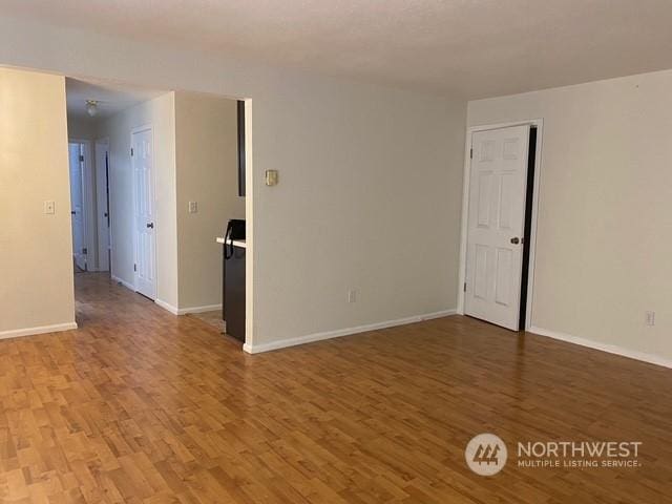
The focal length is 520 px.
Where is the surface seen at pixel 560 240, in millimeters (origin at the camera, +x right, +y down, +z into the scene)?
(2073, -102, 4789)

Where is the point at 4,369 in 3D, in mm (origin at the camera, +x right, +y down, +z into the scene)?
(-2442, 863, 3818)

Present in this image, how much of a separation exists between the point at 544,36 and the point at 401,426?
2503mm

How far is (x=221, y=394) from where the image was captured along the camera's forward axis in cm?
343

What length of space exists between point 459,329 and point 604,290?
1.36m

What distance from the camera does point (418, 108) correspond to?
5160mm

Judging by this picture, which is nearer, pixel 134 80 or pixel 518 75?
pixel 134 80

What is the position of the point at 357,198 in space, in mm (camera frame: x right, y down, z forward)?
(201, -494, 4828)

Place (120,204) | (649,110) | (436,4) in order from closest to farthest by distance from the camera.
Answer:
(436,4) < (649,110) < (120,204)

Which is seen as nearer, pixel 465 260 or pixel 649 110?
pixel 649 110

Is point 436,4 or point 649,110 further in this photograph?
point 649,110

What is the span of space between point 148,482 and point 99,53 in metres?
2.60

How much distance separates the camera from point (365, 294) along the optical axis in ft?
16.4

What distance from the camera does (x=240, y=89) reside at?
399 cm

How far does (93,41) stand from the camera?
329 cm

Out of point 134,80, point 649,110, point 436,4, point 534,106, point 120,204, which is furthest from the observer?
point 120,204

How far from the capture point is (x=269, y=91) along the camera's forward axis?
13.6ft

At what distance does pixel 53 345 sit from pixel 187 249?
164 centimetres

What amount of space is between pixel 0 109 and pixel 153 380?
9.29 ft

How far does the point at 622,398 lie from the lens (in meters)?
3.46

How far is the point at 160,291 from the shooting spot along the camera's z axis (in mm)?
5980

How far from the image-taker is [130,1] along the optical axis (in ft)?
8.89

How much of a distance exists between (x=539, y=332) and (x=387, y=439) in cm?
274
